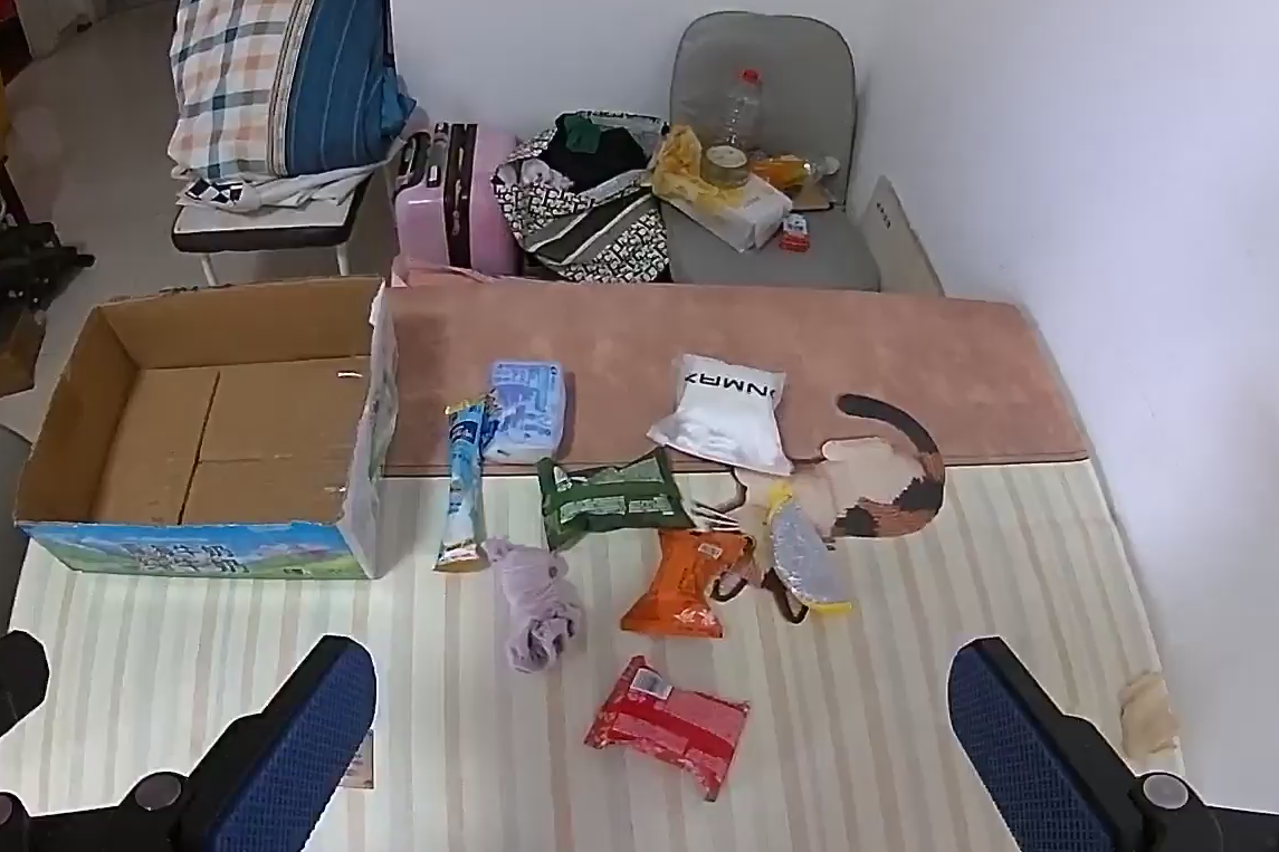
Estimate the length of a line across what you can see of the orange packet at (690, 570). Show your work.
True size ~ 9.6 cm
Opposite edges: (669, 635), (703, 532)
Size in pixels = sqrt((703 - 669)**2 + (635 - 532)**2) = 108 px
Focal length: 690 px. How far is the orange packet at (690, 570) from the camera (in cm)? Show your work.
Distance from the camera = focal length * true size / size in pixels = 690 * 9.6 / 108 = 61.3 cm
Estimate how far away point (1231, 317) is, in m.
0.498
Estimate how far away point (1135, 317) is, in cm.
64.0
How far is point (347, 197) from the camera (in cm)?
114.7
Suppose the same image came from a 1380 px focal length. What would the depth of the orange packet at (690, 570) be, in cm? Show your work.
Distance from the camera = focal length * true size / size in pixels = 1380 * 9.6 / 108 = 122.7 cm
